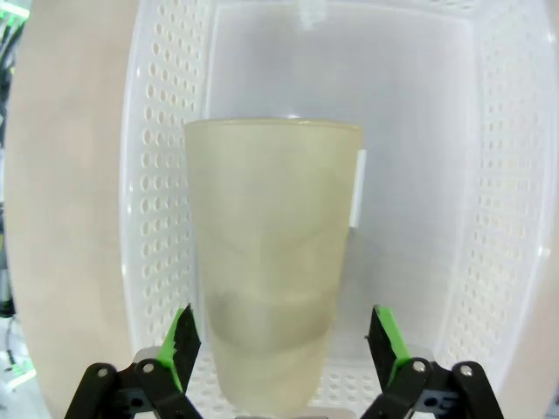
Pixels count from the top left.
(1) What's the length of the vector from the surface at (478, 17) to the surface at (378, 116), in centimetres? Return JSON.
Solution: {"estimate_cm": 12.0}
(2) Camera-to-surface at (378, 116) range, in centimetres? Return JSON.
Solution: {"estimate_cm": 19.2}
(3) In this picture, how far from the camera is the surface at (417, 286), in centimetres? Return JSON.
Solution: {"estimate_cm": 20.3}
